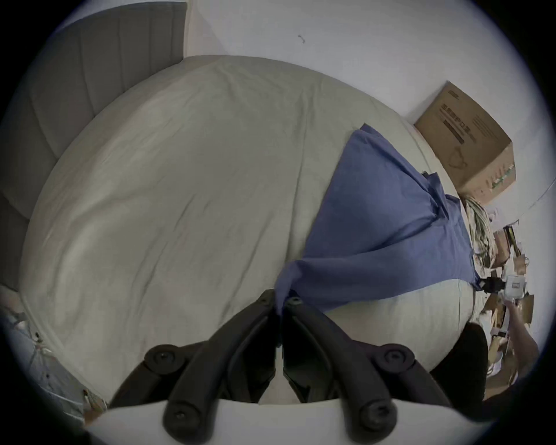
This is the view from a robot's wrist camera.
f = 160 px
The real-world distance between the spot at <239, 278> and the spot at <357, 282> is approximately 14 centimeters.
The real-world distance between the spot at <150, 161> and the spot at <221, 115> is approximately 15 centimeters.
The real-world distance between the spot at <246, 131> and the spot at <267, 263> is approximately 21 centimeters.
